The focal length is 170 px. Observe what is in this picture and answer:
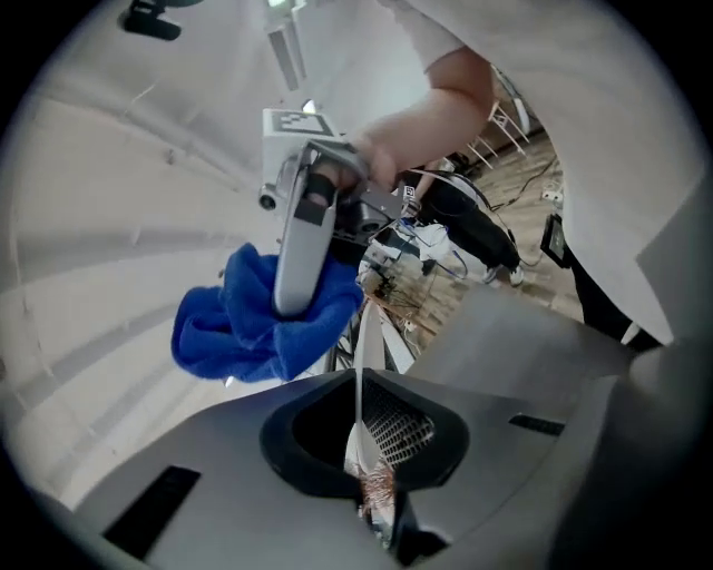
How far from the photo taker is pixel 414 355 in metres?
1.927

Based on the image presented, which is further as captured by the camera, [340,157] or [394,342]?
[394,342]

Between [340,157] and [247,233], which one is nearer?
[340,157]

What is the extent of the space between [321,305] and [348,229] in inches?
3.52

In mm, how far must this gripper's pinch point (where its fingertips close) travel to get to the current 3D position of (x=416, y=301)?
2646

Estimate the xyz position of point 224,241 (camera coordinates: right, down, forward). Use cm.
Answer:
(-275.1, -98.6, 293.3)

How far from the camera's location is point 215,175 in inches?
64.11

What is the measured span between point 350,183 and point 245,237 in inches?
176.88

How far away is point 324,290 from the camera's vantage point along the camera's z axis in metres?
0.127

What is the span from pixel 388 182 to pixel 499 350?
57.2cm

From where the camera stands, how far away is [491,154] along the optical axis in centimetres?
221.7

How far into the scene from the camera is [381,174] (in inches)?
6.29

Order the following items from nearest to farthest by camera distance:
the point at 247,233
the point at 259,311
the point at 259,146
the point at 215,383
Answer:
the point at 259,311
the point at 259,146
the point at 247,233
the point at 215,383

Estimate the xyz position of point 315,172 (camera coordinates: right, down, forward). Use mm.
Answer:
(-33, -94, 118)

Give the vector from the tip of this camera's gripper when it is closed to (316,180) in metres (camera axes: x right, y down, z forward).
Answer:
(-0.039, -0.137, 0.006)

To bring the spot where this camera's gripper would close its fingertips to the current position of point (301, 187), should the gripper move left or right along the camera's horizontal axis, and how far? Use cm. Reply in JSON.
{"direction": "left", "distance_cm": 4.9}

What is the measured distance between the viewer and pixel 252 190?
8.919 ft

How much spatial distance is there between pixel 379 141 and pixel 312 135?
0.083 meters

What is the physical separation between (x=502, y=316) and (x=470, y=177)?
3.818 meters

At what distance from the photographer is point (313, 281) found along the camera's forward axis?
0.115m

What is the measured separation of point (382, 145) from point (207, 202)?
322.4 centimetres

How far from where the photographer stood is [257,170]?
2.490 m

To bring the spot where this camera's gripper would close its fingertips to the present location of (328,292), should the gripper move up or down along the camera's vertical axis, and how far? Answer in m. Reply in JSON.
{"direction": "up", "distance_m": 0.050}

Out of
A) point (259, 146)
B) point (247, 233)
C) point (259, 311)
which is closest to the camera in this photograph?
point (259, 311)

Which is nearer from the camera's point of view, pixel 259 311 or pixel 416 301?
pixel 259 311

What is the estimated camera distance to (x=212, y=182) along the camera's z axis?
1.701m

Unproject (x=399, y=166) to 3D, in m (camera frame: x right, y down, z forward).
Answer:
(0.051, -0.146, 0.173)
